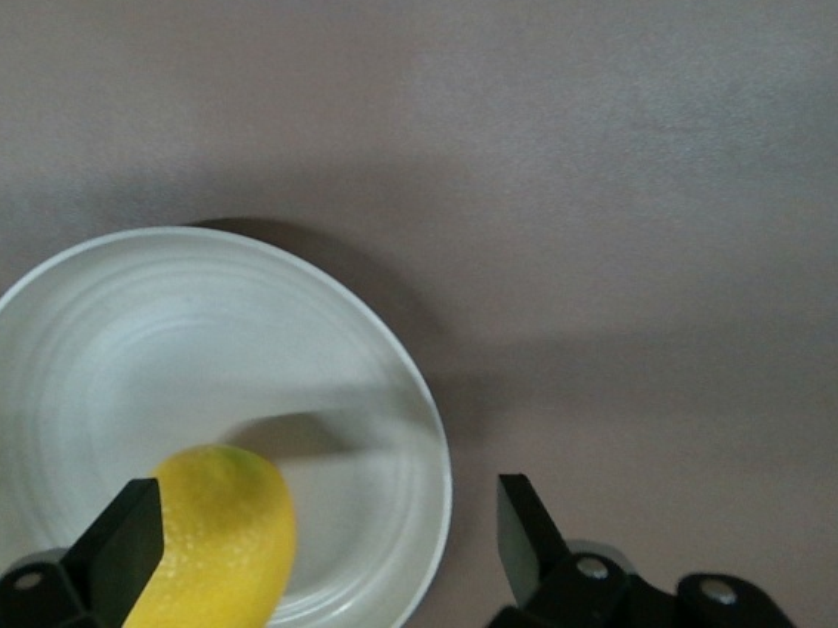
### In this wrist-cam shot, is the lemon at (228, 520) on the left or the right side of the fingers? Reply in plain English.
The lemon at (228, 520) is positioned to the gripper's left.

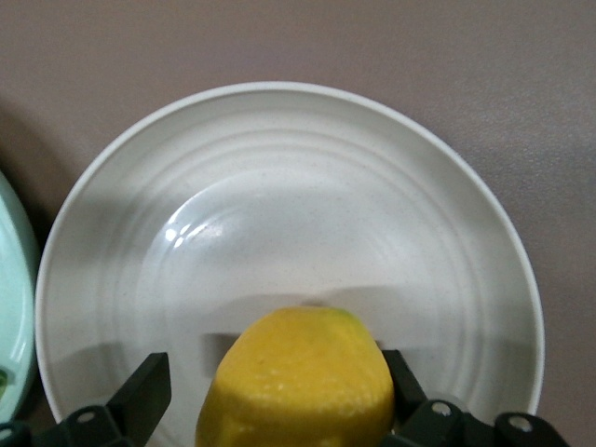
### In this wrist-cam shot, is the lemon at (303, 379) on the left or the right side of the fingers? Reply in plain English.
The lemon at (303, 379) is positioned to the gripper's right.

